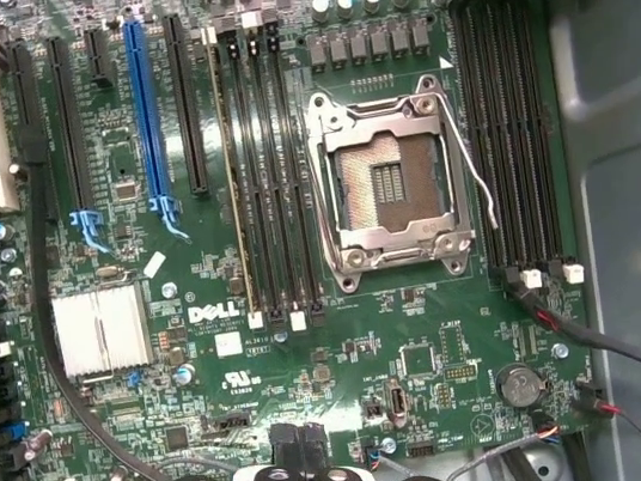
The actual distance between the coin cell battery at column 519, row 384 and the silver heatsink at column 103, row 333 is close to 216 millimeters.
The silver heatsink measures 46 millimeters across.
Along the camera's viewing axis, the socket is 241 millimeters out.
In this image, the depth of the silver heatsink is roughly 242 millimeters.
From the look of it, the coin cell battery is 240 millimeters from the camera.
